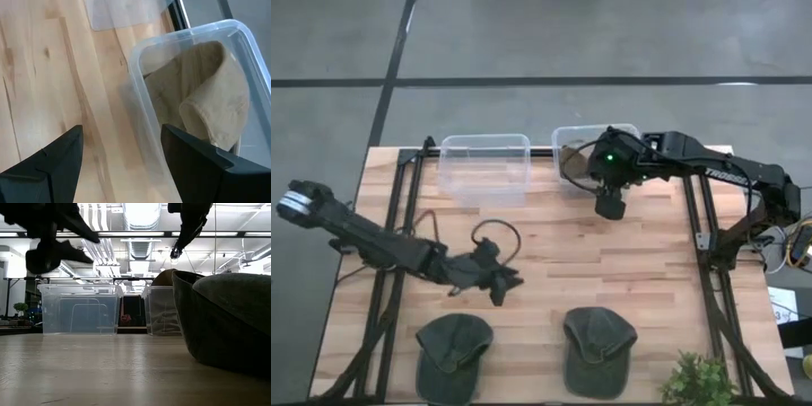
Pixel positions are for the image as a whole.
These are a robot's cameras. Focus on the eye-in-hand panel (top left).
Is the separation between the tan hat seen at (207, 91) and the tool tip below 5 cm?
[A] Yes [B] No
B
